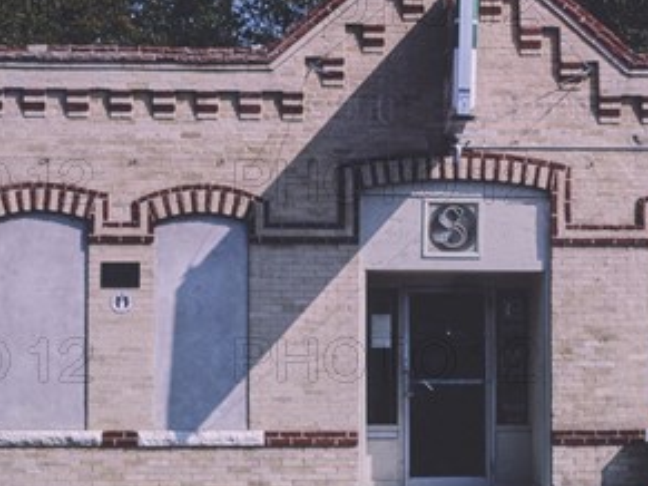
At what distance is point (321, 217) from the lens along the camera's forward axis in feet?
57.3

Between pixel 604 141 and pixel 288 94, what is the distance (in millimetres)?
3450

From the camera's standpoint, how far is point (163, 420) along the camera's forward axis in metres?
17.5

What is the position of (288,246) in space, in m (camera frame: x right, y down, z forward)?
(-0.38, 0.04, 17.47)

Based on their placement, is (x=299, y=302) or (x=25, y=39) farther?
(x=25, y=39)

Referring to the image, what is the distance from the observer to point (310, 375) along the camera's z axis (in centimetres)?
1744

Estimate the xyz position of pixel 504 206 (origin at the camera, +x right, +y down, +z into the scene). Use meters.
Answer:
(1.94, -0.40, 17.56)

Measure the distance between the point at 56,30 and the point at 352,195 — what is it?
2627 centimetres

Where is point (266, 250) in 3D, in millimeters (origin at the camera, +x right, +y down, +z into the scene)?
(-612, 83, 17477)

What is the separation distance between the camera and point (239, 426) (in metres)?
17.5

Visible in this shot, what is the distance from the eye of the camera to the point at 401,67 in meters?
17.6

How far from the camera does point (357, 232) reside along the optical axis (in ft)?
57.2

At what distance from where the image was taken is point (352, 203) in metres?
17.5

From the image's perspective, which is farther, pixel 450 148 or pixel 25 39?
pixel 25 39

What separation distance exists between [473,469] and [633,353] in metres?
2.31

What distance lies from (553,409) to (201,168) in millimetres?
4561

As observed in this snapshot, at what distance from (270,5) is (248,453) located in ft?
105

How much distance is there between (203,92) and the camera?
17554 millimetres

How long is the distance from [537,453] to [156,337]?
4371 millimetres

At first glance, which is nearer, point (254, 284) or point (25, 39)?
point (254, 284)

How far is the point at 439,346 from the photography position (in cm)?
1843
